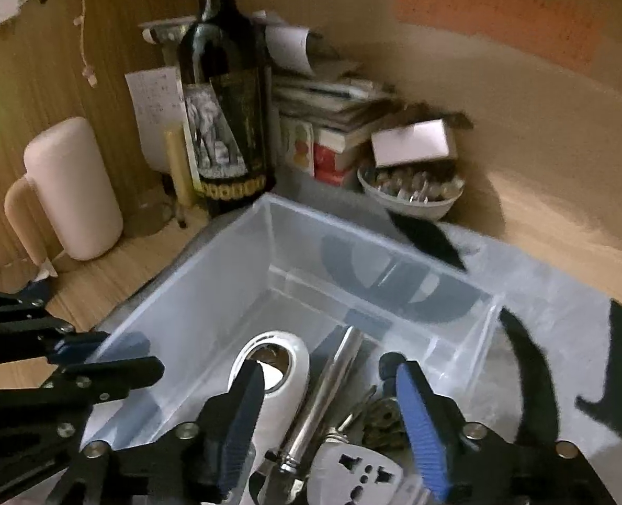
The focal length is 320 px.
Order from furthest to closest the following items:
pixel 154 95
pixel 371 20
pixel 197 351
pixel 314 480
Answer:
pixel 154 95 → pixel 371 20 → pixel 197 351 → pixel 314 480

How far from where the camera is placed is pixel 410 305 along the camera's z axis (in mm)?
198

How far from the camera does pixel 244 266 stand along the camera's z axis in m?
0.222

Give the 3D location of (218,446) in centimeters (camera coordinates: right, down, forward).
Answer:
(-2.4, 4.8, 6.9)

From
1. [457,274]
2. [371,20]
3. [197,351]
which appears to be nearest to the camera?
[457,274]

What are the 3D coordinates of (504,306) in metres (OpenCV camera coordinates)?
(0.163, 0.042, 0.235)

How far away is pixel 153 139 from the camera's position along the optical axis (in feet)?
1.193

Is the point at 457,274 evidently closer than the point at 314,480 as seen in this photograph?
No

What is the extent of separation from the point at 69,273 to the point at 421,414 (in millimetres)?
383

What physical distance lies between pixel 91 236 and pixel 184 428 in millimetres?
311

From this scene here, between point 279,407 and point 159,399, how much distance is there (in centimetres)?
9.5

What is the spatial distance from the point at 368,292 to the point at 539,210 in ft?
0.786

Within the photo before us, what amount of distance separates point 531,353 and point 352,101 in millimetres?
253

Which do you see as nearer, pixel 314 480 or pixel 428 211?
pixel 314 480

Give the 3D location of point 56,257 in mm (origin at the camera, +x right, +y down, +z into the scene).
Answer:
(-324, -6, 319)

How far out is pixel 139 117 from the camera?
348mm

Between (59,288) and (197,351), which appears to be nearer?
(197,351)

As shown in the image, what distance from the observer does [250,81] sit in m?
0.231

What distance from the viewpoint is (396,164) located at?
0.979ft

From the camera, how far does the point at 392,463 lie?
119 mm

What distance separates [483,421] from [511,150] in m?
0.267

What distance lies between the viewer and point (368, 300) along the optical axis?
0.721 ft

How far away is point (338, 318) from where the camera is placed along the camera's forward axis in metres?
0.234
